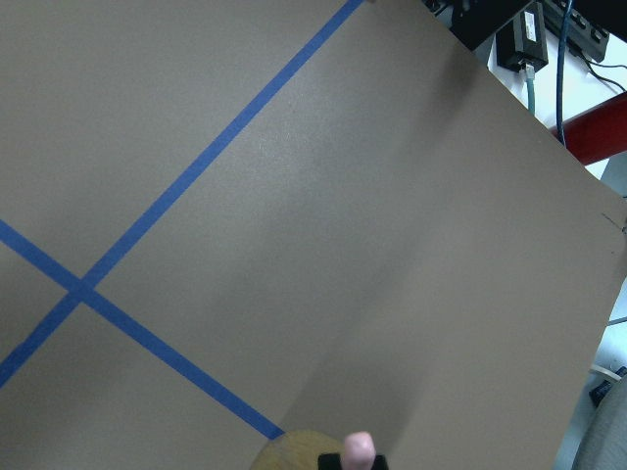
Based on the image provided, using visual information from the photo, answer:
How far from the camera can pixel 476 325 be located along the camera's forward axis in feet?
1.317

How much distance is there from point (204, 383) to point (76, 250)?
12.4 cm

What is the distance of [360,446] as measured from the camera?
16.3cm

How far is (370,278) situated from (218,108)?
0.598 feet

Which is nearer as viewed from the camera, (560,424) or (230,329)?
(230,329)

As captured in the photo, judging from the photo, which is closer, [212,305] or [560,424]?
[212,305]

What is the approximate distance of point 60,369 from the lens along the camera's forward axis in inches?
11.21

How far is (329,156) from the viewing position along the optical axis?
1.249ft

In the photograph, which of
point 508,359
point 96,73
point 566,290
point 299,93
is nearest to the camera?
point 96,73

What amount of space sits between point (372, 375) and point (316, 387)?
0.048 metres

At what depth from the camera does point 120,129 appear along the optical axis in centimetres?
32.5

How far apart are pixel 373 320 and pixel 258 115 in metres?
0.191

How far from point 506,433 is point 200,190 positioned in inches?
12.95

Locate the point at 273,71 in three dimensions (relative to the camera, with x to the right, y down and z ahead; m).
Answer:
(-0.034, -0.134, 0.376)

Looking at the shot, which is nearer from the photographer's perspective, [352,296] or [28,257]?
[28,257]

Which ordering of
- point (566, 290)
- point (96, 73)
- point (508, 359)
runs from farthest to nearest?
1. point (566, 290)
2. point (508, 359)
3. point (96, 73)

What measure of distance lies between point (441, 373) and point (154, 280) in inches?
9.55

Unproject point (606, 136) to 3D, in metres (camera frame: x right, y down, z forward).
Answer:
(0.331, -0.110, 0.512)

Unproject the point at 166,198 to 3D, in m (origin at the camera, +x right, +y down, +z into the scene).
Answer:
(-0.107, -0.025, 0.327)

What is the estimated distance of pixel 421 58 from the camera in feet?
1.430

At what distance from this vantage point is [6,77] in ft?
0.998

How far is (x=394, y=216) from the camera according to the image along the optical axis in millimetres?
392

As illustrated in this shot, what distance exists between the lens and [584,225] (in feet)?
1.548
